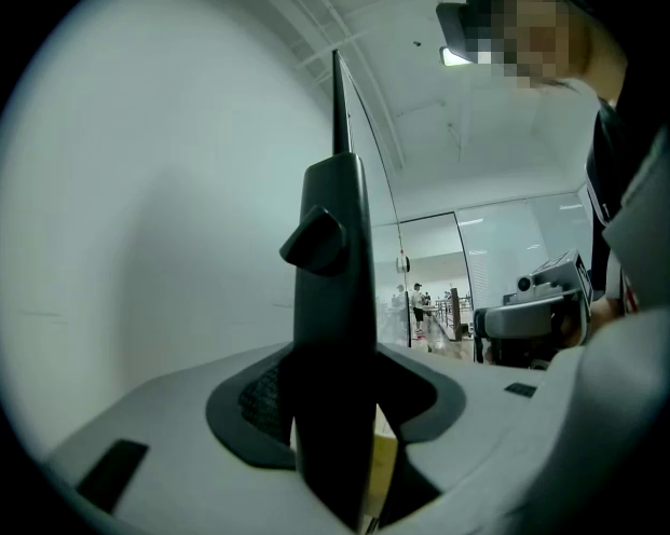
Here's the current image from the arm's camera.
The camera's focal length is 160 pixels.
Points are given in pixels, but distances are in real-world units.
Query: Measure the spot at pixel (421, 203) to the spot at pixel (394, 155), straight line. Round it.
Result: 91 centimeters
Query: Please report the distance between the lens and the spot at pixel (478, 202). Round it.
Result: 184 centimeters
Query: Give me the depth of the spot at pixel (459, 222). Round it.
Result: 195 centimeters
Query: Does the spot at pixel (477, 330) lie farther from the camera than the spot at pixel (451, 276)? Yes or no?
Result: No
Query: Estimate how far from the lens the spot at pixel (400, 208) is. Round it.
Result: 238 centimeters
